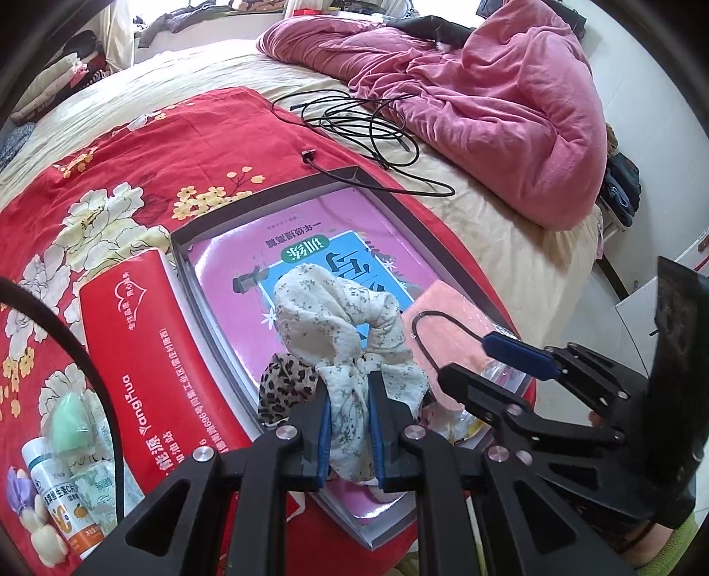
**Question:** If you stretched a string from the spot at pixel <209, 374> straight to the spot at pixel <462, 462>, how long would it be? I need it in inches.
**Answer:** 4.7 inches.

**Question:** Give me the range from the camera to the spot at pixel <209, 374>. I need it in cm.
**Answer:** 12.3 centimeters.

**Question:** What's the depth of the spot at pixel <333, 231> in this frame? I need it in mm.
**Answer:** 274 millimeters.

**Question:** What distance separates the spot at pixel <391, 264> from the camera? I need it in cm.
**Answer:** 27.2 centimeters.

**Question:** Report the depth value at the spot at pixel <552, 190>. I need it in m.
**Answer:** 0.304 meters.

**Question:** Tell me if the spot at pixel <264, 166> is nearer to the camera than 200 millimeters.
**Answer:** No.

